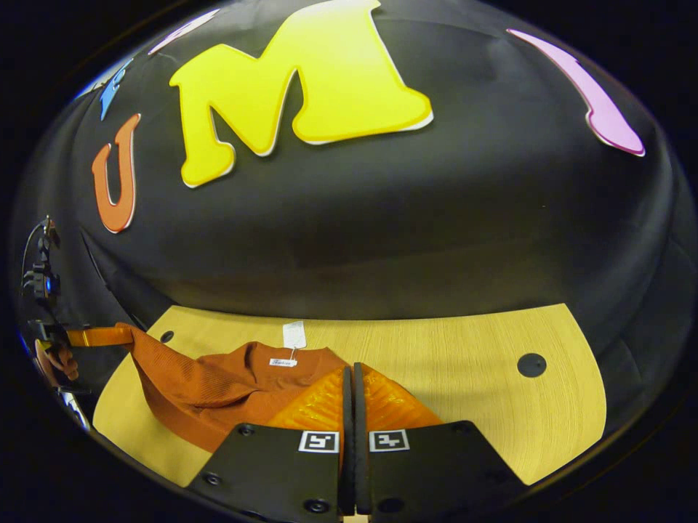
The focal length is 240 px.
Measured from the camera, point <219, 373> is 0.351m away.
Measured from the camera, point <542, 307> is 0.344m away.
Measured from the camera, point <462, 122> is 0.186m away.
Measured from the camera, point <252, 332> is 0.466m away.
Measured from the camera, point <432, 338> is 0.366m away.
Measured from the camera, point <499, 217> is 0.244m away.
